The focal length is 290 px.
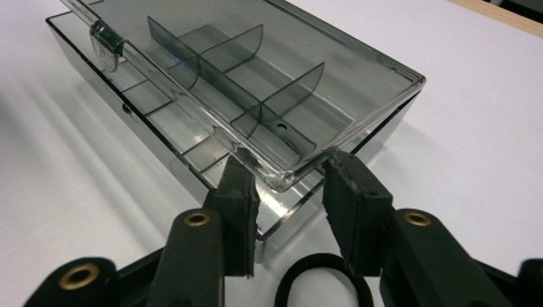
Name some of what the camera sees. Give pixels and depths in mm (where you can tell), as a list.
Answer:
- glossy hinged lid [305, 81]: 193 mm
- black rubber ring [324, 291]

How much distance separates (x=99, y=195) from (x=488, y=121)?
26.0cm

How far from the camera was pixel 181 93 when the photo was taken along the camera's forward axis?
10.5 cm

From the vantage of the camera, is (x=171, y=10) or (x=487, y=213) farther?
(x=171, y=10)

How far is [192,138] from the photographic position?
181 mm

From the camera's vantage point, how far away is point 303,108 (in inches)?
8.02

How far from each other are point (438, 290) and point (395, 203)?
12.4 centimetres

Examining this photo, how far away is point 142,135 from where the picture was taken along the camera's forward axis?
0.496 feet

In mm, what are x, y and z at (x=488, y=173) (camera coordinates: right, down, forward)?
(136, 12, 185)

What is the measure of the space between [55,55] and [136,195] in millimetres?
147

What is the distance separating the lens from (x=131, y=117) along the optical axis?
0.432 feet

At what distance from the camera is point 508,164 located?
19.0 cm

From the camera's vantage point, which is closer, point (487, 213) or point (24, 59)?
point (487, 213)

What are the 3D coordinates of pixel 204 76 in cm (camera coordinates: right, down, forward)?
(-4.6, -5.3, 19.8)

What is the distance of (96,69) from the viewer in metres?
0.143

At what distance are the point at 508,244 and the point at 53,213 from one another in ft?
0.784

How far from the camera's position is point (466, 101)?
8.87 inches

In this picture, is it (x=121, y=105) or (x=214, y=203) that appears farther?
(x=121, y=105)
